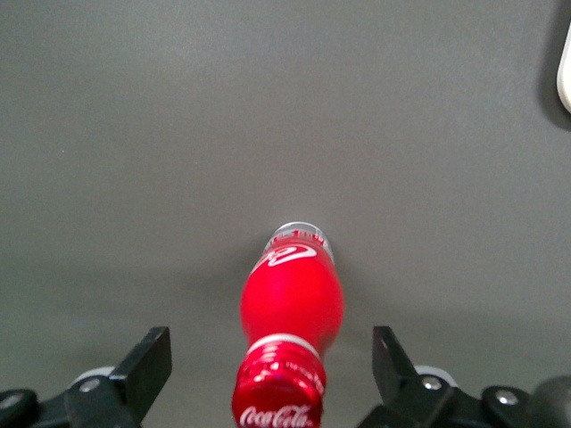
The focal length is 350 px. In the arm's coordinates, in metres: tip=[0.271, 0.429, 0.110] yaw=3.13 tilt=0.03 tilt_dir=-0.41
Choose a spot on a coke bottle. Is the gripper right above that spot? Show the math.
Coke bottle: pixel (293, 307)
Where the gripper would land: (268, 332)
Offset right in the image ≈ 0.012 m
Offset up in the image ≈ 0.017 m
Image right, in the arm's axes = (cos(yaw), sin(yaw)) = (cos(3.13), sin(3.13)) = (-1.000, 0.012)
Image up, in the arm's axes = (-sin(yaw), cos(yaw)) = (-0.012, -1.000)
Move = offset right × image right + offset up × image up = 0.012 × (-1.000, 0.012) + 0.017 × (-0.012, -1.000) = (-0.012, -0.017) m
Goal = tip + move = (0.271, 0.429) + (-0.012, -0.017) = (0.259, 0.412) m
Distance to move = √((-0.012)² + (-0.017)²) = 0.021 m
Lined up (within 0.02 m)? 0.021 ≥ 0.02, so no
